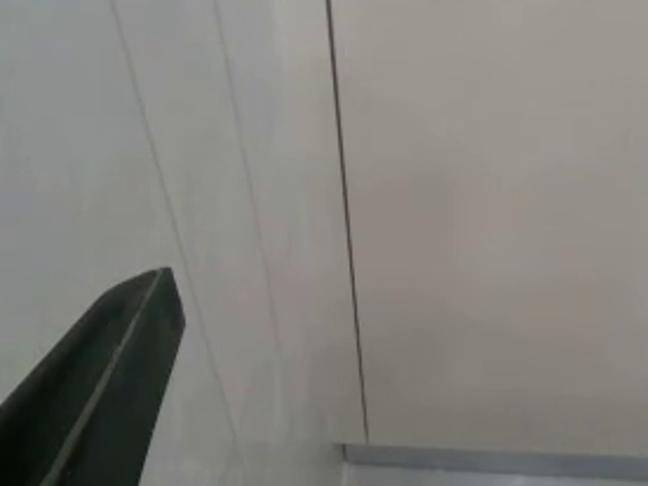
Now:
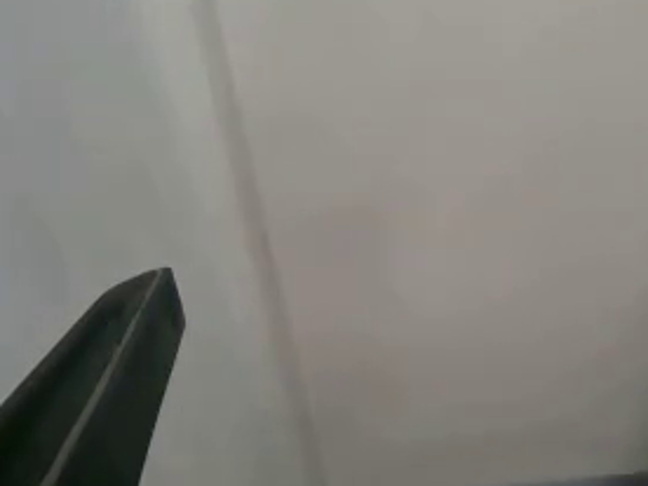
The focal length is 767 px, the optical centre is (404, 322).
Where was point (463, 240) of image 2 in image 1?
[551, 187]
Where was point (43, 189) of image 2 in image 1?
[128, 56]
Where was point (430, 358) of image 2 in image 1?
[499, 310]
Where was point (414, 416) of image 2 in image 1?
[473, 371]
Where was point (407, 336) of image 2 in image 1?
[477, 285]
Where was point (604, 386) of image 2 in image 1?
out of view
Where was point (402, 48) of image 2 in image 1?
out of view
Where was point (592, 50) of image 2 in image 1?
out of view
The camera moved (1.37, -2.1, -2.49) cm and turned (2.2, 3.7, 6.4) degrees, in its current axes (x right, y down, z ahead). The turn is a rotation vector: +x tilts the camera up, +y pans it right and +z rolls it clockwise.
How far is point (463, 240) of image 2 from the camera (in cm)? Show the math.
Same point in image 1: (551, 187)
Lens distortion: small
Corrected for the turn = (551, 187) rotated by (-2.2, -3.7, -6.4) degrees = (486, 206)
Parallax in y = 206 - 240 = -34 px
Pixels from centre = 206 - 322 = -116 px
Depth = (focal length · move down - pixels from centre · move ahead) / parallax = (767 · (-2.1) - (-116) · (-2.49)) / (-34) = (-1610.7 - 288.84) / (-34) = -1899.54 / (-34) = 55.9 cm
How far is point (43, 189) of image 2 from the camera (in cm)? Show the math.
Same point in image 1: (128, 56)
Lens distortion: small
Corrected for the turn = (128, 56) rotated by (-2.2, -3.7, -6.4) degrees = (47, 117)
Parallax in y = 117 - 189 = -72 px
Pixels from centre = 117 - 322 = -205 px
Depth = (focal length · move down - pixels from centre · move ahead) / parallax = (767 · (-2.1) - (-205) · (-2.49)) / (-72) = (-1610.7 - 510.45) / (-72) = -2121.15 / (-72) = 29.5 cm
